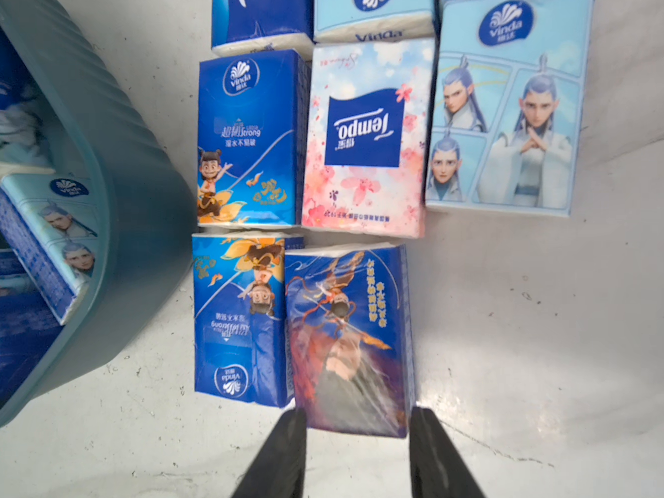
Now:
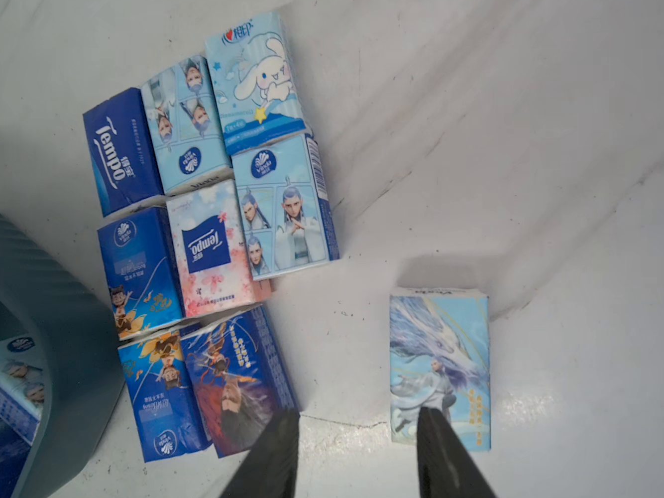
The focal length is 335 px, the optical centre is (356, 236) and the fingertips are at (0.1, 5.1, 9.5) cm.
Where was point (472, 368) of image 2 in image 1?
out of view
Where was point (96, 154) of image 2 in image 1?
out of view
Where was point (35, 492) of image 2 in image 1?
[55, 377]
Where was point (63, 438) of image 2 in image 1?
[102, 326]
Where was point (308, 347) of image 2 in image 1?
[454, 323]
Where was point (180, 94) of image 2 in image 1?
out of view
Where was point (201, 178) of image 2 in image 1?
[380, 25]
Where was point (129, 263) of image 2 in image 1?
[236, 122]
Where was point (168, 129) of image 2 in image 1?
out of view
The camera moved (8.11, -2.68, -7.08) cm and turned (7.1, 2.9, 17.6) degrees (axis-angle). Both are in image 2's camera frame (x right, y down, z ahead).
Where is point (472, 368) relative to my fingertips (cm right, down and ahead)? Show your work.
Match in image 1: out of view, so can't triangulate
Depth ≈ 16.7 cm
Right of the camera ≈ 5.8 cm
Down from the camera ≈ 6.2 cm
From the fingertips = (right, down, depth) − fingertips = (5.8, 6.2, 16.7) − (0.1, 5.1, 9.5) = (5.7, 1.1, 7.2) cm
Between the fingers? no
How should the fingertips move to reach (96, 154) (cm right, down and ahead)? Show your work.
Match in image 1: out of view, so can't triangulate
Depth ≈ 23.3 cm
Right of the camera ≈ -18.1 cm
Down from the camera ≈ -5.3 cm
From the fingertips = (right, down, depth) − fingertips = (-18.1, -5.3, 23.3) − (0.1, 5.1, 9.5) = (-18.2, -10.4, 13.8) cm
Between the fingers? no
